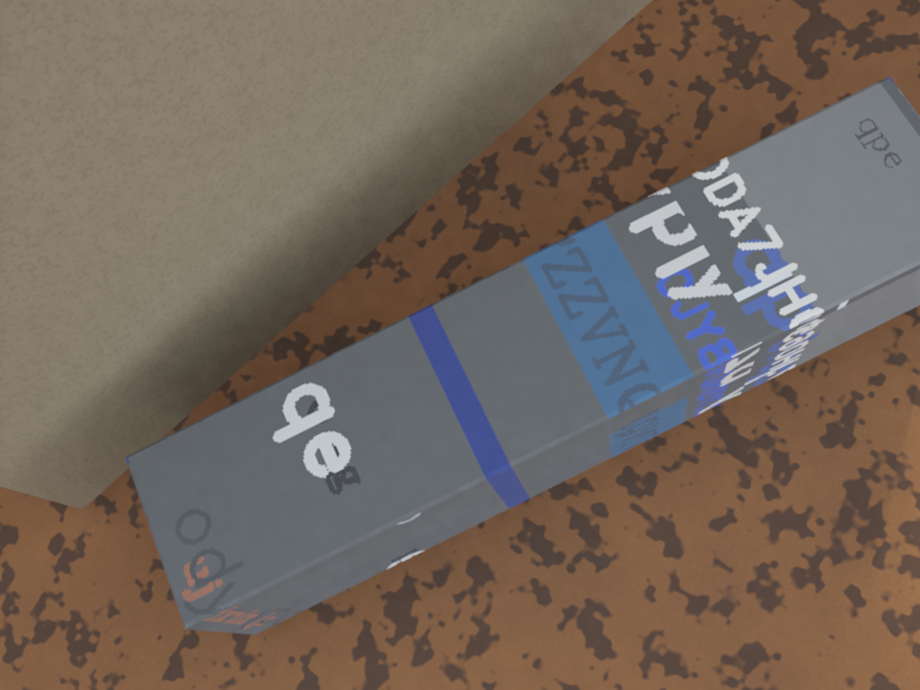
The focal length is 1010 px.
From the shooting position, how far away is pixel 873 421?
245 mm

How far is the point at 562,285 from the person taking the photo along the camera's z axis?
0.726 feet

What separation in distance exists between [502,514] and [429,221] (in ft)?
0.273

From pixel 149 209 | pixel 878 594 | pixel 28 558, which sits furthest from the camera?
pixel 28 558

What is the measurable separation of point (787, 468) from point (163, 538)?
146 mm

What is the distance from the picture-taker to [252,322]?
0.262 meters

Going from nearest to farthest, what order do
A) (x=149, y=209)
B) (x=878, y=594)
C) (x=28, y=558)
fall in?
1. (x=149, y=209)
2. (x=878, y=594)
3. (x=28, y=558)

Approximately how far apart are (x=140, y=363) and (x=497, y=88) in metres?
0.114

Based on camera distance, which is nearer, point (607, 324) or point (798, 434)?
point (607, 324)

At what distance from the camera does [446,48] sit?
9.22 inches

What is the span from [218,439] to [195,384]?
4.6 cm

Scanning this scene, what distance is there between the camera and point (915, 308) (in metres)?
0.252

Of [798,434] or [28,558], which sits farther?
[28,558]

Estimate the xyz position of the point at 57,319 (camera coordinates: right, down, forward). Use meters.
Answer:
(-0.082, -0.005, 0.206)

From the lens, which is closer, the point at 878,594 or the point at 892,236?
the point at 892,236

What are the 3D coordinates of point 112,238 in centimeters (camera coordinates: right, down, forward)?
(-6.9, -2.1, 20.0)

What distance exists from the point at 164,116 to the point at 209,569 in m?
0.094

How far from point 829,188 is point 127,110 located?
144 millimetres

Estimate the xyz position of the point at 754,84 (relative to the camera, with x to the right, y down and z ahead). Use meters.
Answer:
(0.080, -0.071, 0.277)

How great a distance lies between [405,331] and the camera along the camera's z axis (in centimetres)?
22.4

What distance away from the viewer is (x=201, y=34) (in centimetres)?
17.8

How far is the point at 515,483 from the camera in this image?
229 mm

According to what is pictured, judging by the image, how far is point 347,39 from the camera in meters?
0.207
